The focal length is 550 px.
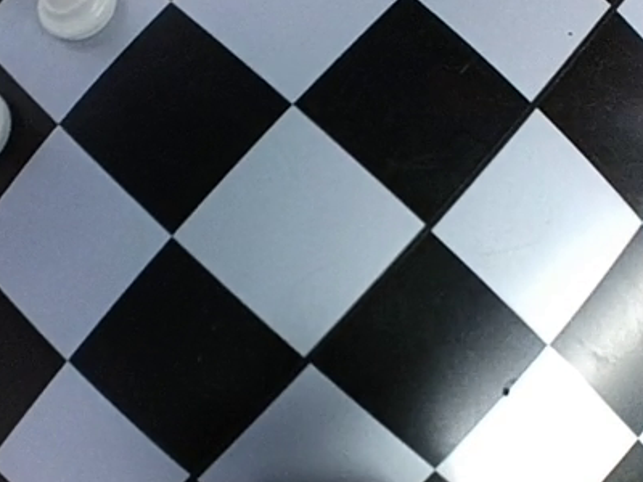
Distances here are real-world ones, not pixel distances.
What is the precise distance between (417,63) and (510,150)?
0.92 inches

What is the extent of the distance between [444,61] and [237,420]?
0.076 m

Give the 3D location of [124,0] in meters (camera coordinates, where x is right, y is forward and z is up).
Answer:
(-0.038, 0.095, 0.046)

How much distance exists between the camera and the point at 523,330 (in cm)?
9.7

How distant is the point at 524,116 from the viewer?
0.097 meters

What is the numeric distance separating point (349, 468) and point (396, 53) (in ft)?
0.251

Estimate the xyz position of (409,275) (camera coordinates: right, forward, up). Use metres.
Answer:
(0.015, 0.096, -0.006)

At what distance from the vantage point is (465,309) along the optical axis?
0.316 feet

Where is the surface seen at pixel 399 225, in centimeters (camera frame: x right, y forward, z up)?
(1.4, 9.6, 0.3)

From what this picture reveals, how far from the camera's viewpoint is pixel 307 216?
0.315 ft

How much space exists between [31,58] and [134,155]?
31 mm

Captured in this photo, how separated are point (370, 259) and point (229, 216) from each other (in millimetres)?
26

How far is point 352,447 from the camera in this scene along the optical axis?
96 mm

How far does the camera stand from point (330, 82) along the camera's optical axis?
9.6cm

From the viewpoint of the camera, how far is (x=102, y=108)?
95 mm

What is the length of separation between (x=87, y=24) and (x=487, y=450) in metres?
0.110

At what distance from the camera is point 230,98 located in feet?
0.314

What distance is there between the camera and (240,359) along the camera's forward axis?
0.095 meters
